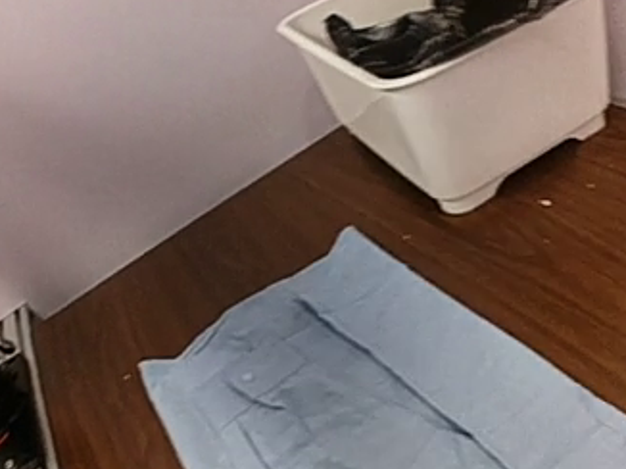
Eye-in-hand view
1. At which pixel can you see a white plastic tub, and how far away, in millimeters?
(467, 97), 553 mm
2. For my depth test, please say which of pixel (196, 110) and pixel (523, 368) is the farther object.
Pixel (196, 110).
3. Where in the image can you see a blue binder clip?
No blue binder clip in view.
